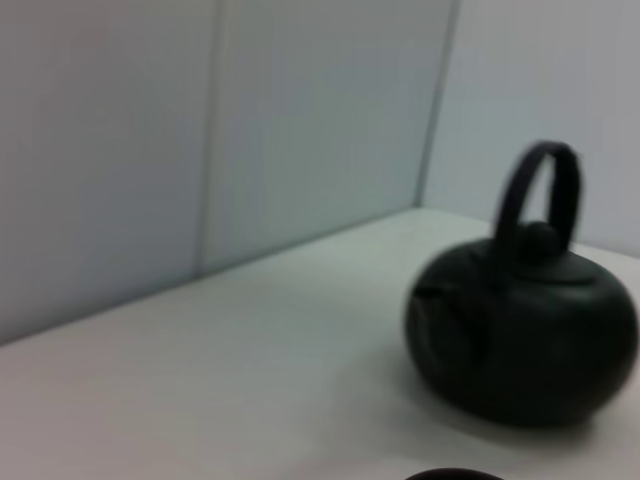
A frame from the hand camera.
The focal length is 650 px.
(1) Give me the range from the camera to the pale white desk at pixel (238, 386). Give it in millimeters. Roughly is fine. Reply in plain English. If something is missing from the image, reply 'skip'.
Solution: The pale white desk at pixel (238, 386) is at a depth of 379 millimeters.
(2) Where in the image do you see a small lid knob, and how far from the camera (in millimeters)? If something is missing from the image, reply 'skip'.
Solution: (540, 238), 367 millimeters
